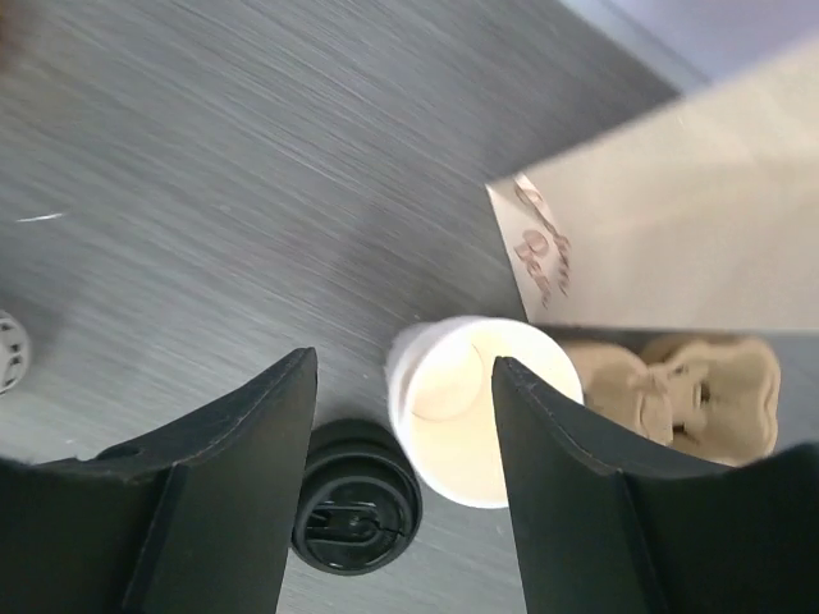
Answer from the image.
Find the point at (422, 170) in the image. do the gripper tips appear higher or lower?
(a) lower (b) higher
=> (a) lower
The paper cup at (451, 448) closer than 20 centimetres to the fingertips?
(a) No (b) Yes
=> (b) Yes
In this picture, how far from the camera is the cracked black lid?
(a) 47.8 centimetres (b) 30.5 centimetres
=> (b) 30.5 centimetres
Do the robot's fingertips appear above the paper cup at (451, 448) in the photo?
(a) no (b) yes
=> (b) yes
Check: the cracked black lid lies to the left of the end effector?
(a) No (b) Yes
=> (b) Yes
